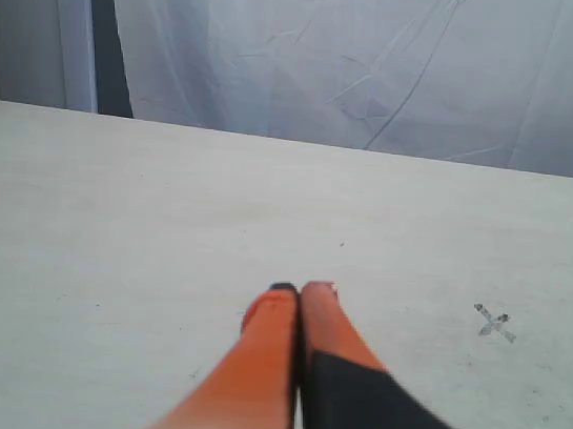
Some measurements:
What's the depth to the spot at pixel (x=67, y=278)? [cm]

Looks like 41.4 centimeters.

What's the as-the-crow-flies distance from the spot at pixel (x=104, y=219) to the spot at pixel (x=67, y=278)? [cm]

Roughly 8.7 centimeters in a straight line.

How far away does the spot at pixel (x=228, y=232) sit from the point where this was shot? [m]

The depth is 0.494 meters.

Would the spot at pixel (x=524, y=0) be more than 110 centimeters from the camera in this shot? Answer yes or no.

no

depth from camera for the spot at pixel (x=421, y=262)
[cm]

49.1 centimeters, roughly.

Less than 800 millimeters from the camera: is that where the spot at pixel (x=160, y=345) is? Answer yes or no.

yes

